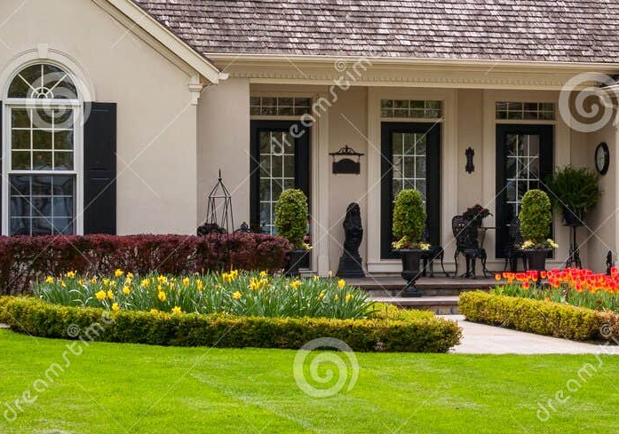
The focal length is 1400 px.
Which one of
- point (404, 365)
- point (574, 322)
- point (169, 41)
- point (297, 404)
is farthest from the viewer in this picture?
point (169, 41)

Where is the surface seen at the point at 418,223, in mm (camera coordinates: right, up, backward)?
(1655, -93, -21232)

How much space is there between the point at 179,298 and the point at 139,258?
10.1ft

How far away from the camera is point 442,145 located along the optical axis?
77.9ft

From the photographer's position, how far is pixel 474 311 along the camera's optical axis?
1985 centimetres

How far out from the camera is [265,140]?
23173mm

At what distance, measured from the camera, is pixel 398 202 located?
2124 centimetres

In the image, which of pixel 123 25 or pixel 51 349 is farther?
pixel 123 25

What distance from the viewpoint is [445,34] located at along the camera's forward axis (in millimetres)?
22956

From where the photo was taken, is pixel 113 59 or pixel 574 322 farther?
pixel 113 59

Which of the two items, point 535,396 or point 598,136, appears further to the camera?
point 598,136

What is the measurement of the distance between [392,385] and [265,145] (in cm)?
1084

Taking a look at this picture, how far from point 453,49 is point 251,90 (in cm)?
335

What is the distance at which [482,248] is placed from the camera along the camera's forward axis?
924 inches

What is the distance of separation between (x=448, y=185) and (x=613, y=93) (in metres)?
3.17

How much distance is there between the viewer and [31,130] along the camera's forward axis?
66.8 ft

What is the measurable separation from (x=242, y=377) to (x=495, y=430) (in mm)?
3300

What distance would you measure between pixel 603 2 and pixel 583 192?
3667 mm

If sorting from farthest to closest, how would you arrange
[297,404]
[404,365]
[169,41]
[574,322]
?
[169,41], [574,322], [404,365], [297,404]

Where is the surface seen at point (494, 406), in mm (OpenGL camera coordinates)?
(1541, -1584, -11620)

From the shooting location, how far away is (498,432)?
10.4m

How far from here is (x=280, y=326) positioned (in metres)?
15.6

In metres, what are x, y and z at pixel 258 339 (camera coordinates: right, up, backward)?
(-0.56, -1.36, -15.65)
